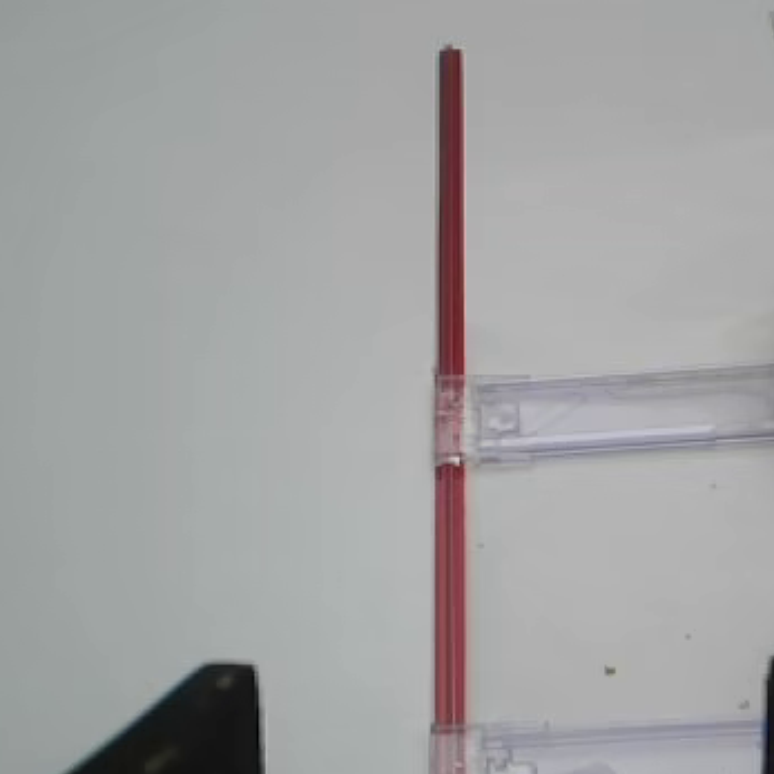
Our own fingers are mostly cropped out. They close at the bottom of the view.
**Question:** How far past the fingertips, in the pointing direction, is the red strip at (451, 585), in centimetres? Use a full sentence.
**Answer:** Only counting the approach direction, the red strip at (451, 585) is forward of the fingertip plane by 23.1 cm.

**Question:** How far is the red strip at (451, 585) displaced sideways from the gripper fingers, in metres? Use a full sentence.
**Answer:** To line the gripper up with the red strip at (451, 585), it needs to move 0.017 m to the left.

